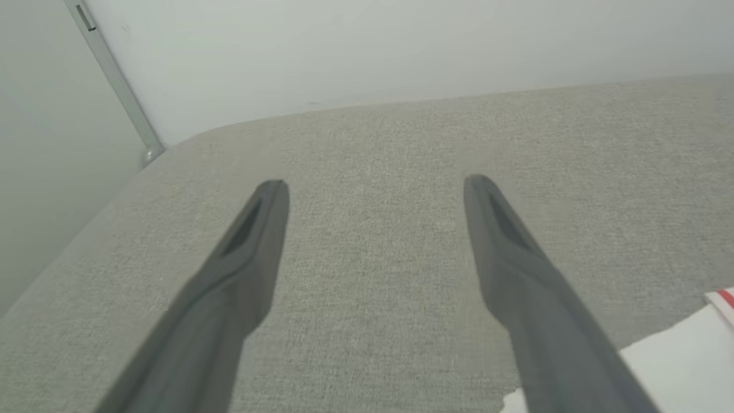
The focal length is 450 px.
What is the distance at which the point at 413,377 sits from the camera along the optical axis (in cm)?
20.8

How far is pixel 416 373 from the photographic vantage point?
0.684ft

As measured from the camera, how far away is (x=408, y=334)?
22.4 centimetres

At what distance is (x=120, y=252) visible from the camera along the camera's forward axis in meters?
0.341

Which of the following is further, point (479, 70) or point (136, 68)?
point (136, 68)

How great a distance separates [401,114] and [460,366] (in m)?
0.272

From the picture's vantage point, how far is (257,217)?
0.093 metres

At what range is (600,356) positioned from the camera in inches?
2.49

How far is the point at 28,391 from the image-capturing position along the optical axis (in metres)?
0.259

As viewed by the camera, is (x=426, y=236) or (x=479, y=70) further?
(x=479, y=70)

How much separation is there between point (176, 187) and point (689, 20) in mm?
594

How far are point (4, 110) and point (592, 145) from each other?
2.015ft

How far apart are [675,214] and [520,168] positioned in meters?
0.097

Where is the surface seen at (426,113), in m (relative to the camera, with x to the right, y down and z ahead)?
(0.056, -0.088, 0.415)

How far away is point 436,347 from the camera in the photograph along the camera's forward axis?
21.5 cm

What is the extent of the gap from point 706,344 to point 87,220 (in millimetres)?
684

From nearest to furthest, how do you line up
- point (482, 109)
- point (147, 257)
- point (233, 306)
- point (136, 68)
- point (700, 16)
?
point (233, 306)
point (147, 257)
point (482, 109)
point (700, 16)
point (136, 68)

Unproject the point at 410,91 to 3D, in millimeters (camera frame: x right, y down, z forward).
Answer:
(60, -161, 611)

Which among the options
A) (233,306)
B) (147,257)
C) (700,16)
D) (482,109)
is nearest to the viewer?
(233,306)

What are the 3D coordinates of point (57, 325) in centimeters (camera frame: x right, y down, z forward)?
(-19.6, 7.5, 29.7)

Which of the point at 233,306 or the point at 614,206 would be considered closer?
the point at 233,306

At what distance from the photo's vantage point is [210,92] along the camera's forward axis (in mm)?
674

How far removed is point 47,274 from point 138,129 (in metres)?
0.411
